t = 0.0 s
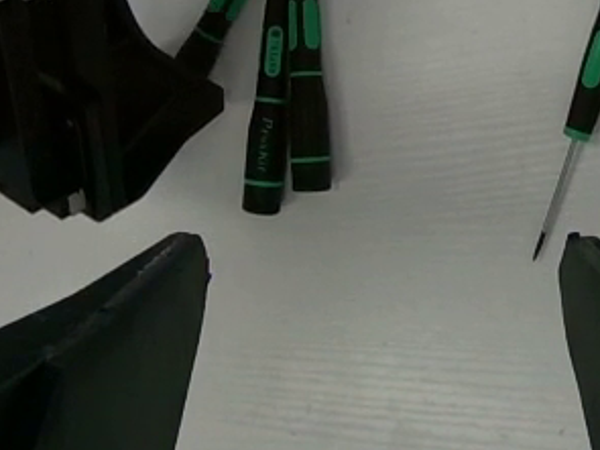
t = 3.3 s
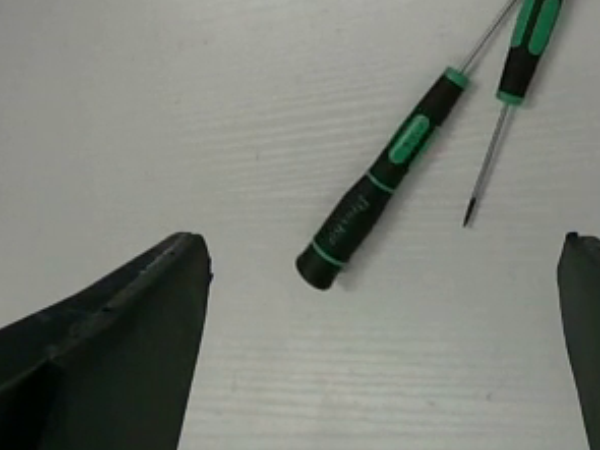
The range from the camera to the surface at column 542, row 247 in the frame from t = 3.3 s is 11.2 inches.
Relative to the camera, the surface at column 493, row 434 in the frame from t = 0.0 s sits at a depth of 12.5 inches.
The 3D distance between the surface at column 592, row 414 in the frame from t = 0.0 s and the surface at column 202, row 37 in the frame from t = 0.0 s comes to 10.2 inches.
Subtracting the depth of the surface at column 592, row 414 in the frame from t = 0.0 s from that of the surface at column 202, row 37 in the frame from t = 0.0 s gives 8.6 inches.
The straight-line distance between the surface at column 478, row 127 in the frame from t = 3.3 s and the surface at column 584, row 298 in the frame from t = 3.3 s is 6.5 inches.
